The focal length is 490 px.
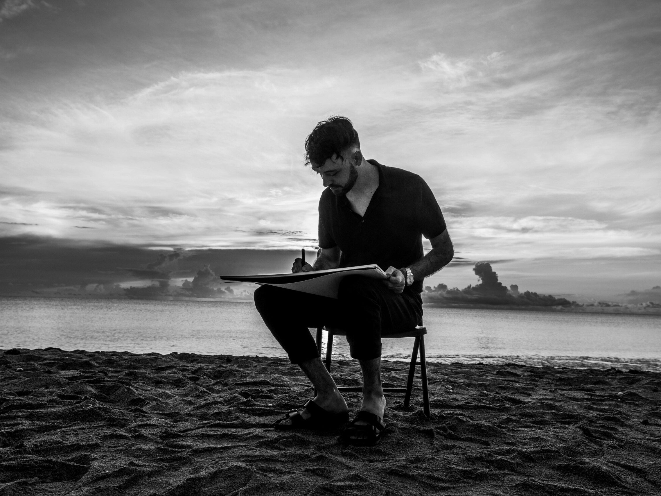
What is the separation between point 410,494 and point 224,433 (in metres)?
1.21

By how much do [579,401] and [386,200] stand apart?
258 cm

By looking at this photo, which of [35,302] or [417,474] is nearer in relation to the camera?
[417,474]

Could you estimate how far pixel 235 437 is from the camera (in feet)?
8.91

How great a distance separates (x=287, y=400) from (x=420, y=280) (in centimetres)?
146

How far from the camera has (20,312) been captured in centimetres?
2944

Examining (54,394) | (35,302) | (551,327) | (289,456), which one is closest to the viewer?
(289,456)

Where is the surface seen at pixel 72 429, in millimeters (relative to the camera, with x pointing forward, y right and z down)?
(2761, -1442, 1013)

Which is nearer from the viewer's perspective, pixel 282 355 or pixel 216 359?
pixel 216 359

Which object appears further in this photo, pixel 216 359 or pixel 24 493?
pixel 216 359

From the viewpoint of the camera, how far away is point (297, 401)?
375cm

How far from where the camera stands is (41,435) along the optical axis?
2.65m

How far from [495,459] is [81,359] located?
188 inches

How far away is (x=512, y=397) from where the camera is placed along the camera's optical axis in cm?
406

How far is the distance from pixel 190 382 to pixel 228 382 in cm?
33

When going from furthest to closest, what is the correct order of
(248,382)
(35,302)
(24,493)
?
(35,302) > (248,382) > (24,493)

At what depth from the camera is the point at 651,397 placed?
4.38 m

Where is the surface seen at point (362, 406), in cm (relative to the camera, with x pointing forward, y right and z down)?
(280, 18, 90)

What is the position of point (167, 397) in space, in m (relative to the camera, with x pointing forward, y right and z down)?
(3.74, -1.24, 1.13)

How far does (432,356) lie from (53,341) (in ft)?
30.1

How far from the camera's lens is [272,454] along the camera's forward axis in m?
2.39

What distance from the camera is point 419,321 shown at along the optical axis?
10.3 ft

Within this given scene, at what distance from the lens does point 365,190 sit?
318 cm
